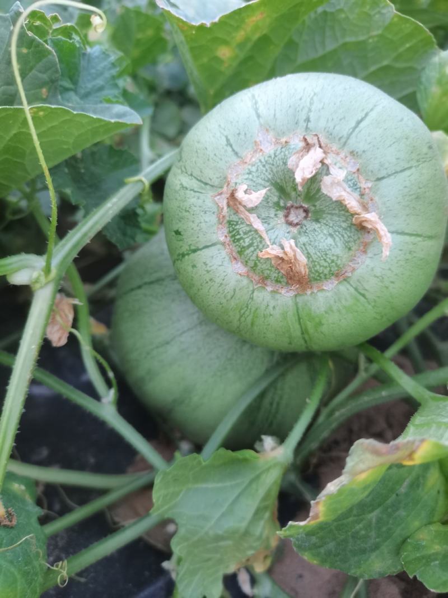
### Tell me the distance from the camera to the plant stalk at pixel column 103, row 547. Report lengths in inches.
17.4 inches

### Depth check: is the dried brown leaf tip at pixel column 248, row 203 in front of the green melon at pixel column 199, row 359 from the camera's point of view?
yep

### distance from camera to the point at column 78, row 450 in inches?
21.2 inches

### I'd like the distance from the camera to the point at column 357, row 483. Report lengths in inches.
15.2 inches

